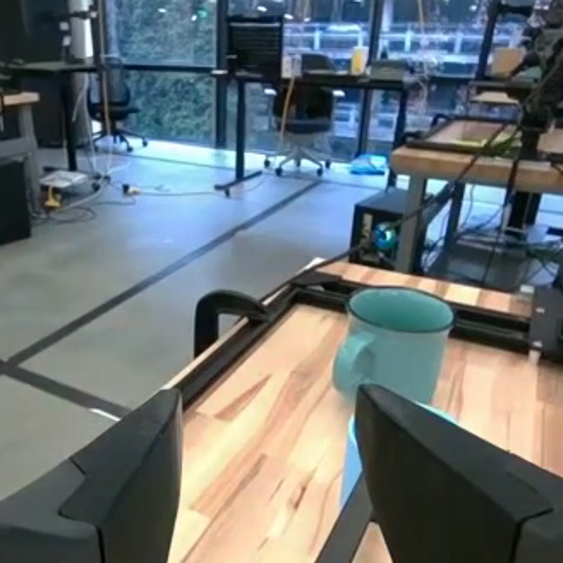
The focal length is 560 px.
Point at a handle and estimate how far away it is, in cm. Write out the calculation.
Position in the image: (352, 369)
Edges: (353, 333), (353, 393)
Apparent size = 393 − 333 = 60 px
True size ≈ 6.1 cm
Depth = focal length × true size / apparent size = 560 × 6.1 / 60 = 56.9 cm
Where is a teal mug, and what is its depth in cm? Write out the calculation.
Position in the image: (390, 354)
Edges: (347, 336), (441, 357)
Apparent size = √((441 − 347)² + (357 − 336)²) = 96 px
True size ≈ 9.5 cm
Depth = focal length × true size / apparent size = 560 × 9.5 / 96 = 55.4 cm
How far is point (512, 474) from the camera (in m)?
0.069
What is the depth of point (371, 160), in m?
4.956
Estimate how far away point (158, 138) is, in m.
5.735
